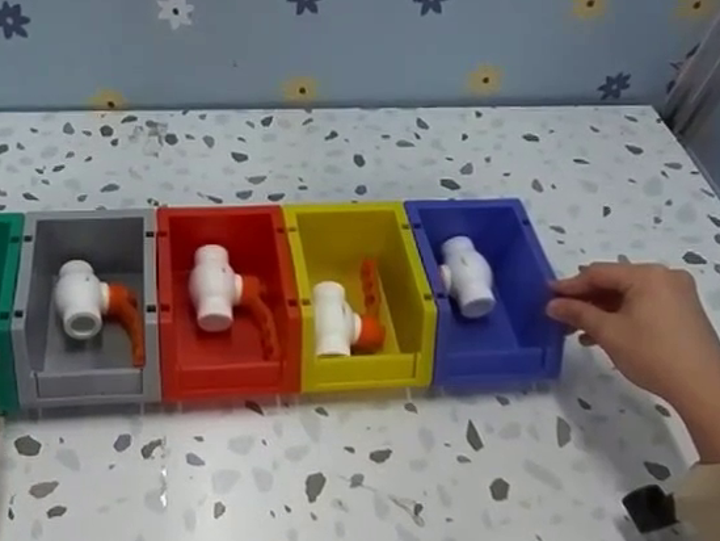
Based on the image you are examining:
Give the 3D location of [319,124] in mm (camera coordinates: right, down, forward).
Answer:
(-47, -162, 784)

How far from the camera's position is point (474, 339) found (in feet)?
2.05

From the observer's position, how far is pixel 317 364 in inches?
21.07

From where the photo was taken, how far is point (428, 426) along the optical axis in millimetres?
560

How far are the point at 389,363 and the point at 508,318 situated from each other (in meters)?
0.14

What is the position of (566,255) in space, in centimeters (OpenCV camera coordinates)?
(19.7, -1.4, 71.6)

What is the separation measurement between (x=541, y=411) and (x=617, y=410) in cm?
6.6

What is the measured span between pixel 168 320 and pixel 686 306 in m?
0.36

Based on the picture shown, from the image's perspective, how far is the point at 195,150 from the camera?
723mm

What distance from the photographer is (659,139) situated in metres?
0.86

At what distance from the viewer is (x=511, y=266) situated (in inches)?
25.28

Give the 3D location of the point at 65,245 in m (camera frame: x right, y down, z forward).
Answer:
(-0.251, -0.022, 0.564)

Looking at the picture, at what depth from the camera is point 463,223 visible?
65.8 cm

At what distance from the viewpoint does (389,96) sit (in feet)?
2.69

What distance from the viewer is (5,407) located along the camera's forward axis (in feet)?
1.60

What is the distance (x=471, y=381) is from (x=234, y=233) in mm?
238

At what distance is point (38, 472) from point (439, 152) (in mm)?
527
